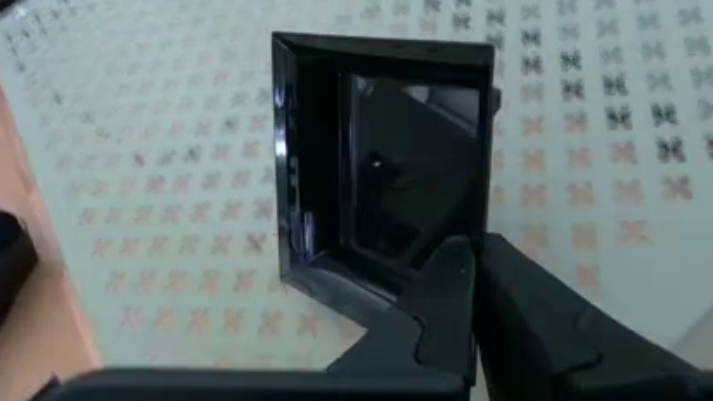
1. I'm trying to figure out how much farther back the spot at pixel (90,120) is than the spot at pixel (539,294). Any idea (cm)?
My estimate is 15.2 cm.
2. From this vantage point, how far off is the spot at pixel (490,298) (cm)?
The spot at pixel (490,298) sits about 8.5 cm away.
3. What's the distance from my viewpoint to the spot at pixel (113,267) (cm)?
18.2 cm.
